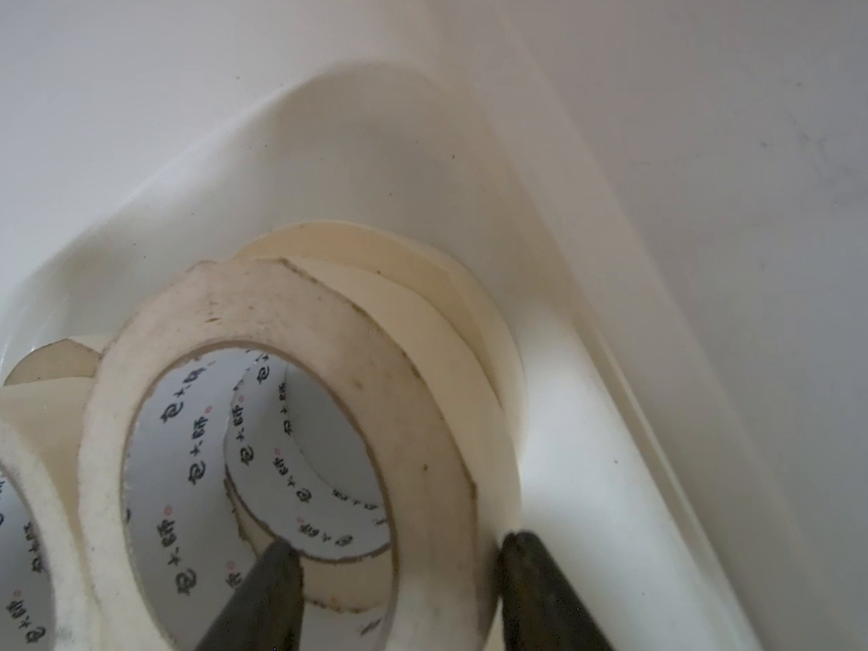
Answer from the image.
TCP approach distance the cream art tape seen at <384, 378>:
1.1 centimeters.
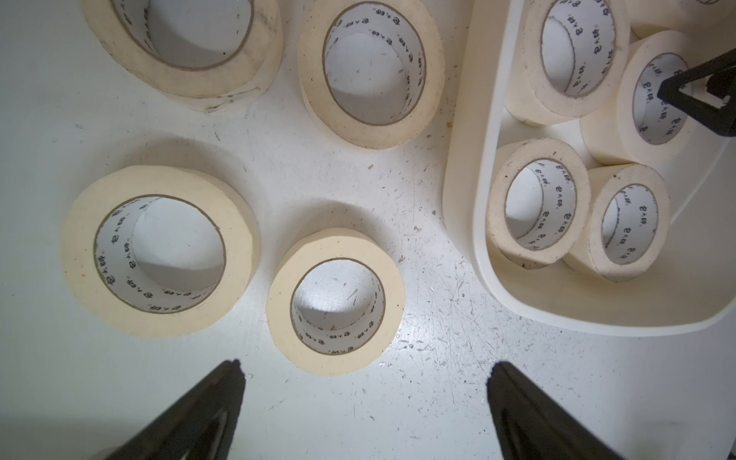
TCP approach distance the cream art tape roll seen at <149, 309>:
7.8 centimeters.
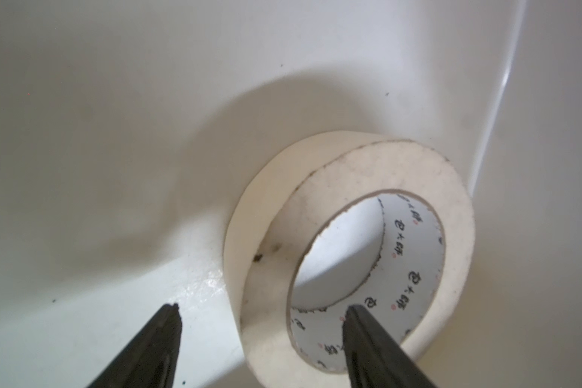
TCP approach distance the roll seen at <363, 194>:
1.5 centimeters.
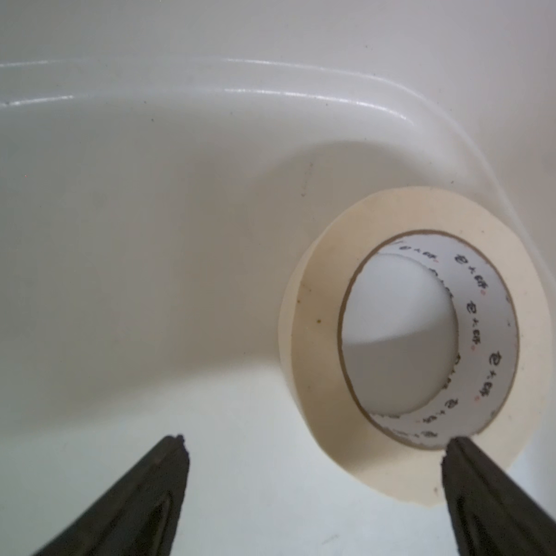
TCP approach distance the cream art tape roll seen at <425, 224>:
6.1 centimeters.
